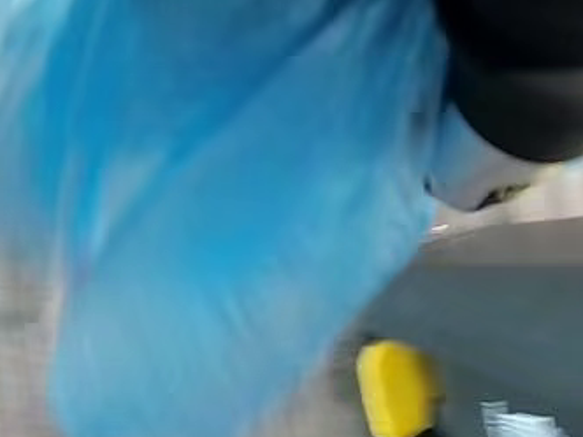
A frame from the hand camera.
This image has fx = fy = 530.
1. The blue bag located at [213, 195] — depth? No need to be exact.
109 mm
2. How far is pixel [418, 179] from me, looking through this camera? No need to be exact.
99 mm
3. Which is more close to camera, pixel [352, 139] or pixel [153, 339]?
Pixel [352, 139]
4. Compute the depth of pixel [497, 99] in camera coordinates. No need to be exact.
66 mm
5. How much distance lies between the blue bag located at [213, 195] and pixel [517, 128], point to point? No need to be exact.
61 mm
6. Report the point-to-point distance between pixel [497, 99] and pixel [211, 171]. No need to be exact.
58 mm
